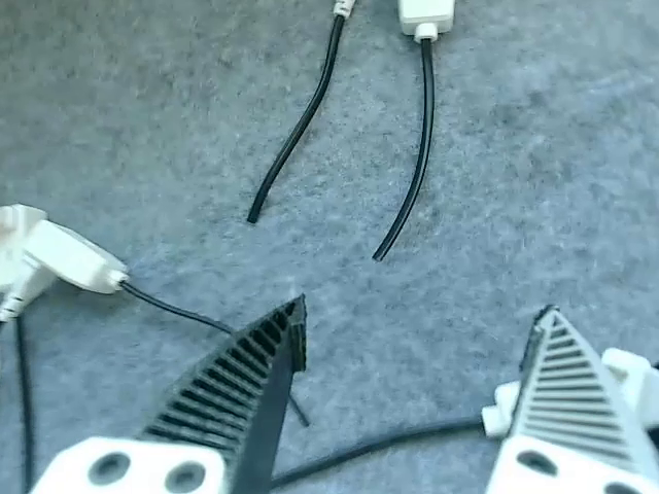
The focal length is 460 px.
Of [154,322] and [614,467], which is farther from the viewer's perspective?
[154,322]

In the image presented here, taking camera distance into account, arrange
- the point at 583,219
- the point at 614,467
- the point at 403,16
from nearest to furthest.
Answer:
the point at 614,467
the point at 583,219
the point at 403,16

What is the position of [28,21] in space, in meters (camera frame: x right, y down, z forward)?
(-0.209, -0.158, 0.321)

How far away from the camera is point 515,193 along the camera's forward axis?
0.748 ft

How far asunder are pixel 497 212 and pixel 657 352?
0.297 ft

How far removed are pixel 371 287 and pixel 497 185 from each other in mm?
80

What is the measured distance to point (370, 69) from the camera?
25.8cm

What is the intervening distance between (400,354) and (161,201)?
161mm

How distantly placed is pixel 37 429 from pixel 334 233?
19.9 cm

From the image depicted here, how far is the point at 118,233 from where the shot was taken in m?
0.274

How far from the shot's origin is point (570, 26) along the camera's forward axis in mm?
237

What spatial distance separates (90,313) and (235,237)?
0.096 metres

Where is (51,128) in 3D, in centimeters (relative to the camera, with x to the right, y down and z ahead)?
(-17.8, -7.7, 29.9)

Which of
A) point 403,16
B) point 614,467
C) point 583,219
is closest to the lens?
point 614,467

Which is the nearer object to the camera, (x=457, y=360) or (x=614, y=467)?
(x=614, y=467)

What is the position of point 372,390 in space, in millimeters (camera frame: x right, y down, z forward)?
(21, 69, 225)

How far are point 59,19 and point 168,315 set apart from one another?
223mm

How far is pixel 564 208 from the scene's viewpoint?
22.2 cm

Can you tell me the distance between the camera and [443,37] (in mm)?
252

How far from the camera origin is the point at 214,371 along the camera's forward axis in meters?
0.099

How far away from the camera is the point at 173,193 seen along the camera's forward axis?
10.65 inches

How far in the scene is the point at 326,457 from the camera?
223 millimetres
